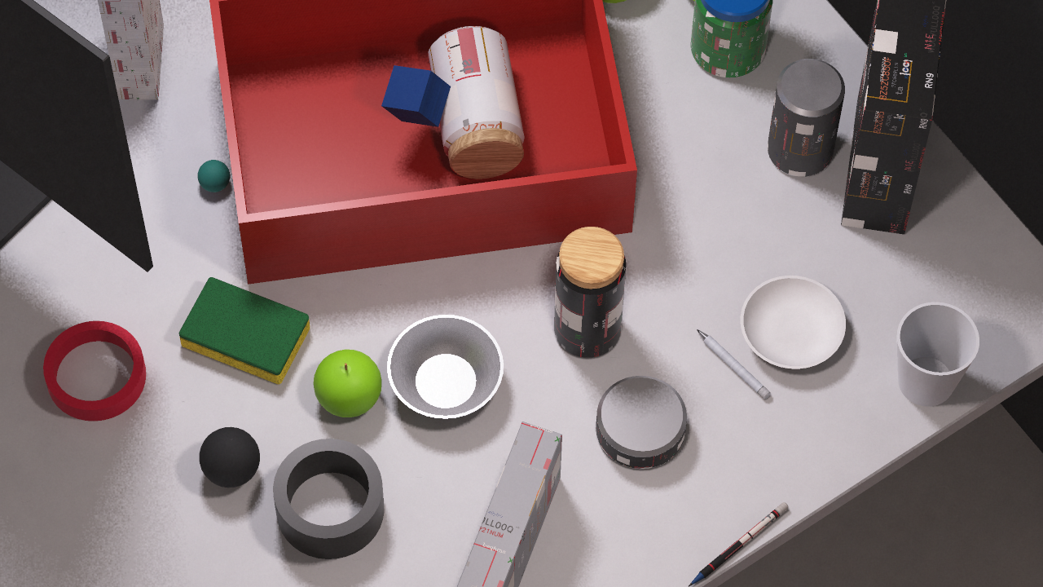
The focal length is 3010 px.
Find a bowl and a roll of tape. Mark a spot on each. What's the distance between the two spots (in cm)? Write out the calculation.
Bowl: at (445, 367), depth ≈ 288.5 cm
Roll of tape: at (317, 464), depth ≈ 281.5 cm
Offset across the image ≈ 14.8 cm
Depth offset = 288.5 - 281.5 = 7.0 cm
Straight-line distance = √(offset across the image² + depth offset²) = √(14.8² + 7.0²) = 16.4 cm
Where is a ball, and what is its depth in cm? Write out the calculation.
Location: (229, 456)
Edges: (199, 457), (259, 457)
Size in pixels = 259 - 199 = 60 px
Physical size ≈ 5.6 cm
Depth = focal length · physical size / size in pixels = 3010 · 5.6 / 60 = 280.9 cm
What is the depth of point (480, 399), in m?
2.857
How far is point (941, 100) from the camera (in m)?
3.309
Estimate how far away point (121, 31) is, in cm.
292.0
